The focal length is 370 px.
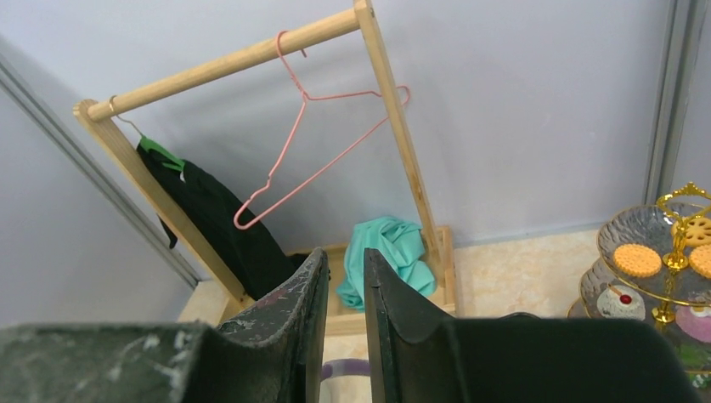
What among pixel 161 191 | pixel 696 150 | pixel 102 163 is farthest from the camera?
pixel 102 163

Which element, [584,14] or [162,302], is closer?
[584,14]

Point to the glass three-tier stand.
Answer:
(655,223)

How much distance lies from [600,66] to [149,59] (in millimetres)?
827

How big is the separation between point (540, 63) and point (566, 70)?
46mm

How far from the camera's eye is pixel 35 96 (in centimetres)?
80.3

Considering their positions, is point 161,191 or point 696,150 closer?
point 696,150

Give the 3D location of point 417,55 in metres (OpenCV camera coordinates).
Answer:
(0.110, -0.257, 0.646)

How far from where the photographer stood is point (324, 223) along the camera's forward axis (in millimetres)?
928

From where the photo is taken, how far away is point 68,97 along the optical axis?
0.800 m

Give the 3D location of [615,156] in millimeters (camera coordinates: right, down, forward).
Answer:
(506, -87, 705)

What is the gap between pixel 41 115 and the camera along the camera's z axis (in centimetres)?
81.2

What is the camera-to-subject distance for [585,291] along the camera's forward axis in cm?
53.3

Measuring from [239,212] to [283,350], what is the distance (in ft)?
1.810

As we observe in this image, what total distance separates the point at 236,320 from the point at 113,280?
1032 mm

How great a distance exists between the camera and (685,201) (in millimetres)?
398

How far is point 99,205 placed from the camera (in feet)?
3.003

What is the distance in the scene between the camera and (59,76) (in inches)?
30.39
